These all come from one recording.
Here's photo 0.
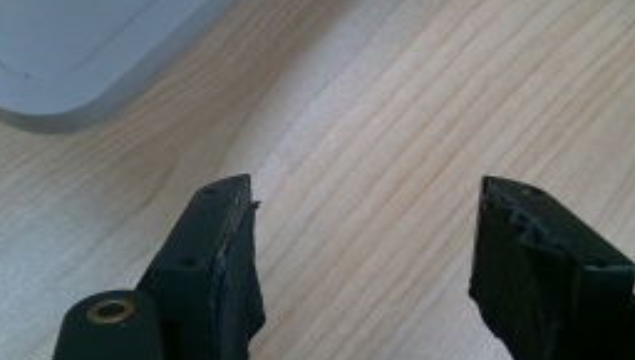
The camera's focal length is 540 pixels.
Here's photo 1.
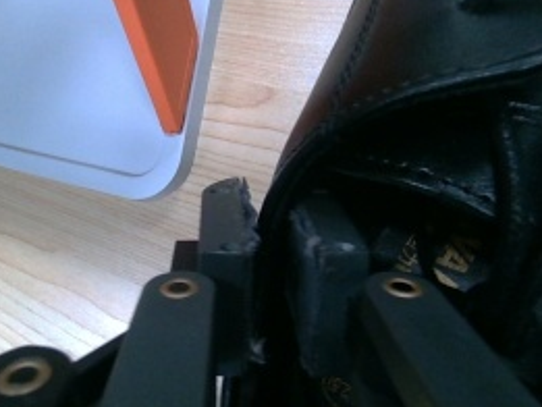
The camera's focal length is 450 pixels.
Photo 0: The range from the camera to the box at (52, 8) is 0.141 meters.
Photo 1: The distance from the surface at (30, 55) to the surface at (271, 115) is 0.117 meters.
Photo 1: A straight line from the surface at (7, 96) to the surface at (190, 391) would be 0.202 meters long.
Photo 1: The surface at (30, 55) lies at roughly 0.196 meters from the camera.
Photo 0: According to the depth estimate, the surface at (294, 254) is 0.147 meters from the camera.
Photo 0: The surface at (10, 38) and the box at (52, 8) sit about 0.013 meters from each other.
